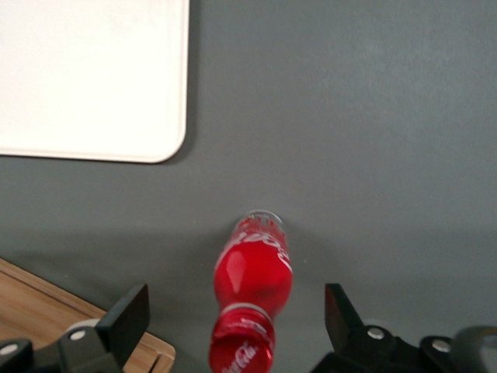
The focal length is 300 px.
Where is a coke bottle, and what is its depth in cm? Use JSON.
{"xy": [253, 296], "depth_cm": 15.1}
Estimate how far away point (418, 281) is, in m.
0.296
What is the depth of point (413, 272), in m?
0.296
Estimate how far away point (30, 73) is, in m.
0.289
